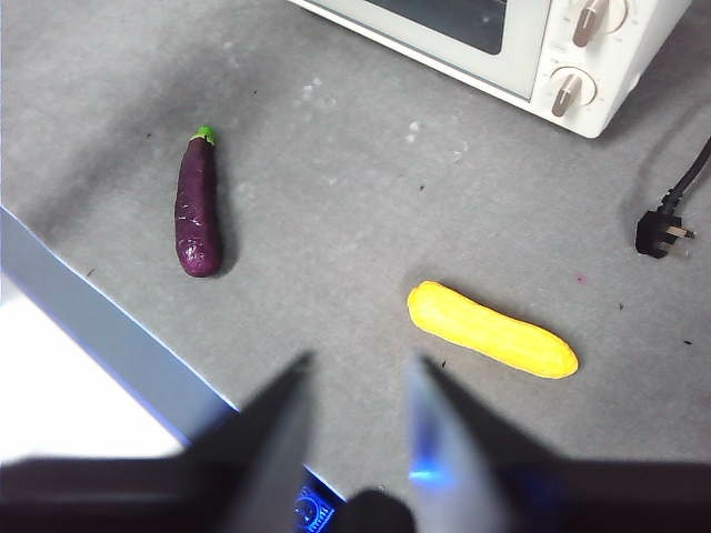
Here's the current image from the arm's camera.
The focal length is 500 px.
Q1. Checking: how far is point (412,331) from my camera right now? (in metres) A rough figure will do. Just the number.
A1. 0.42

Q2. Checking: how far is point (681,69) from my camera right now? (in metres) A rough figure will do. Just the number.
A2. 0.47

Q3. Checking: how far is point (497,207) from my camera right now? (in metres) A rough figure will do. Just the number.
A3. 0.45

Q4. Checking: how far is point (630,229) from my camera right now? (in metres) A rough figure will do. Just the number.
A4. 0.42

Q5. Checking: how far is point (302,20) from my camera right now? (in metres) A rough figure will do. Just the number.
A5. 0.57

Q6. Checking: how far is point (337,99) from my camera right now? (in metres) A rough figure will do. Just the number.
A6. 0.52

